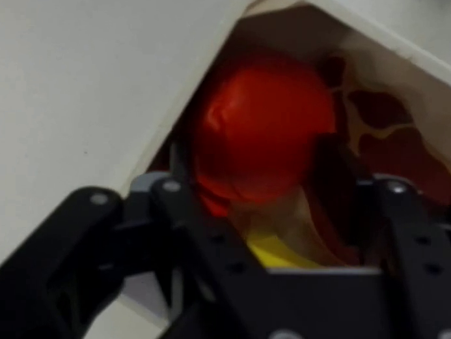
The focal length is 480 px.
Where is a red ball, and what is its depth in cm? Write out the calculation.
Pixel: (263, 114)
Endpoints: (263, 51), (263, 202)
Apparent size = 202 - 51 = 151 px
Physical size ≈ 5.4 cm
Distance from the camera = focal length × physical size / apparent size = 480 × 5.4 / 151 = 17.2 cm
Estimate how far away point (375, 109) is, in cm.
19.1
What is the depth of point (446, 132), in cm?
19.0
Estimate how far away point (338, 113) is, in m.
0.194
